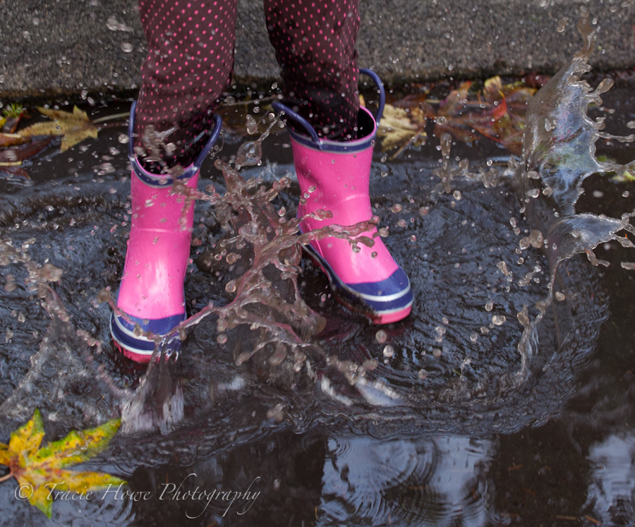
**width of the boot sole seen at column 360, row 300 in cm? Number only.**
6.0

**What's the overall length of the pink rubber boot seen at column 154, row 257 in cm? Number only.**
23.6

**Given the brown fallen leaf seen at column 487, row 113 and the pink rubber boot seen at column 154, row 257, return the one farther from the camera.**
brown fallen leaf

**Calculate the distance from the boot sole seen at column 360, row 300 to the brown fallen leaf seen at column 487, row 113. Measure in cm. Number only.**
39.1

